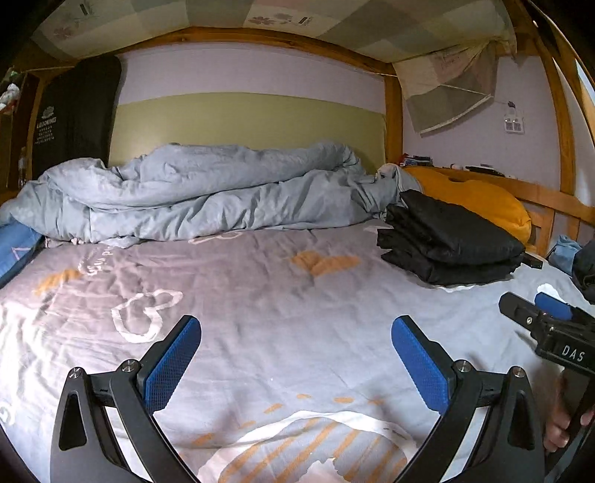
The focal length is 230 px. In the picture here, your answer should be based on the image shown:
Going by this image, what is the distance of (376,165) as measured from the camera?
1227mm

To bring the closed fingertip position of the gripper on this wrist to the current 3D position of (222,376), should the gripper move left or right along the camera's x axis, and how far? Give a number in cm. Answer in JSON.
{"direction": "left", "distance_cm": 6.9}

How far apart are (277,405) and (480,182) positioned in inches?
33.86

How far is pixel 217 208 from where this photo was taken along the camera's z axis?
1.931 feet

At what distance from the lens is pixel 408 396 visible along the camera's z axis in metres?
0.148

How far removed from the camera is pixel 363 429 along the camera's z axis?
12.3 cm

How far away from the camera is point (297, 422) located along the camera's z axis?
133 mm

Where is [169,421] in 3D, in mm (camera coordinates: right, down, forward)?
(-102, 136, 122)

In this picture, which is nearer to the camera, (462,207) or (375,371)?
(375,371)

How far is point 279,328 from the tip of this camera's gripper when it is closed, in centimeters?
13.7

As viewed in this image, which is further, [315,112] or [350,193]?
[315,112]

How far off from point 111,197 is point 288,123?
32.67 inches

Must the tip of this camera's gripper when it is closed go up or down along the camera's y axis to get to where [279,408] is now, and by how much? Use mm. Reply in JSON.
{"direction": "down", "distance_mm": 92}

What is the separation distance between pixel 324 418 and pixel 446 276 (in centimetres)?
29.4

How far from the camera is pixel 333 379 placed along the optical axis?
0.592 feet

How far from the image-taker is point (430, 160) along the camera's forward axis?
995mm

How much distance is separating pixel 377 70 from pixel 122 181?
1403 mm

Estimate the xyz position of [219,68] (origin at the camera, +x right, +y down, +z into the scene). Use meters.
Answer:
(-0.360, -0.837, 0.759)

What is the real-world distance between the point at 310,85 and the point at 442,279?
3.609 feet

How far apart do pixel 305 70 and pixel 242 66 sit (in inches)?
12.87

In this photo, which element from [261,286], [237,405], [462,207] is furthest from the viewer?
[462,207]

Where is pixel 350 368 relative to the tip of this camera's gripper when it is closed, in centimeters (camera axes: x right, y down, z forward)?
(5.1, 7.8, 6.2)

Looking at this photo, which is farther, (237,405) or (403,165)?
(403,165)

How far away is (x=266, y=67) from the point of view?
2.743ft

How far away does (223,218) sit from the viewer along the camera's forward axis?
592mm

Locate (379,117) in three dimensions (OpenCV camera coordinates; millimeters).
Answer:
(489, -796, 1136)

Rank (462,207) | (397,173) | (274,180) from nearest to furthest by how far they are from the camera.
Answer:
(462,207) < (274,180) < (397,173)
